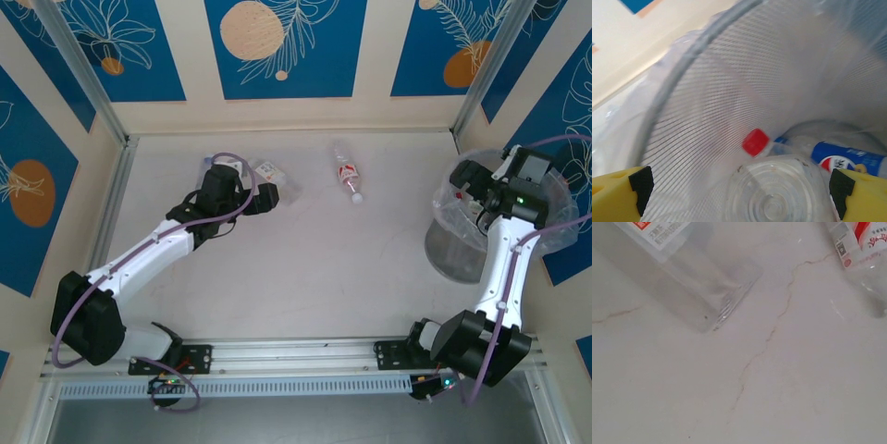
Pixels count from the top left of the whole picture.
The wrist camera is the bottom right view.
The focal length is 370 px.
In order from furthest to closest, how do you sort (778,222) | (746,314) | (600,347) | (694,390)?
(778,222) → (746,314) → (694,390) → (600,347)

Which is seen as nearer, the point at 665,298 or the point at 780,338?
the point at 665,298

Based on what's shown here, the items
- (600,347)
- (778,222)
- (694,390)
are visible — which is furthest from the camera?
(778,222)

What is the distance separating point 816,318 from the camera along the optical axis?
368 millimetres

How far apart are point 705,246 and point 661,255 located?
0.082 metres

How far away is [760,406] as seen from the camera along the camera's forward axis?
0.313m

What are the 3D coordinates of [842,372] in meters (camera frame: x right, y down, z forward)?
(0.100, 0.038, 0.362)

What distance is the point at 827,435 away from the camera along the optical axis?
0.332 metres

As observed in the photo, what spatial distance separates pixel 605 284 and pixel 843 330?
0.766 ft

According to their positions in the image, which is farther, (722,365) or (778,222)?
(778,222)

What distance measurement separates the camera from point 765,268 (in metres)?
0.361

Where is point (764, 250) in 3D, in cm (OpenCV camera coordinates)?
(2.5, -8.3, 36.7)

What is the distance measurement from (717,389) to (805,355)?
0.096m

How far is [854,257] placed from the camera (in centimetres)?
37.7

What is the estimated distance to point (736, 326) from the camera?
0.327 meters

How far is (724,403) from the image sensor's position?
30.1 cm

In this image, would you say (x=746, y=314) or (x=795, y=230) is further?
(x=795, y=230)

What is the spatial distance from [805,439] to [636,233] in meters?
0.217

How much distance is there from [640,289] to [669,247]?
0.169ft

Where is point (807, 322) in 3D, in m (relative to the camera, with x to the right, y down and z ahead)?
(0.067, -0.010, 0.362)

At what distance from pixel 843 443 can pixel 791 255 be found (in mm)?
190

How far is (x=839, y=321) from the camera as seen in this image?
0.380 metres

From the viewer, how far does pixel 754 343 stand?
1.080 feet
